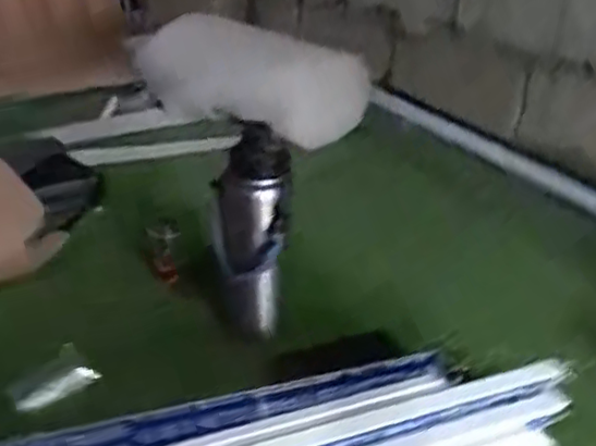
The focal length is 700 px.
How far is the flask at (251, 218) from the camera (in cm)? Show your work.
Edge pixels: (254, 123), (244, 334)
Actual span ~ 24.9 cm
Apparent span = sqrt((254 - 244)**2 + (334 - 123)**2) = 211 px
Distance from the camera = focal length * actual span / apparent span = 700 * 24.9 / 211 = 82.6 cm
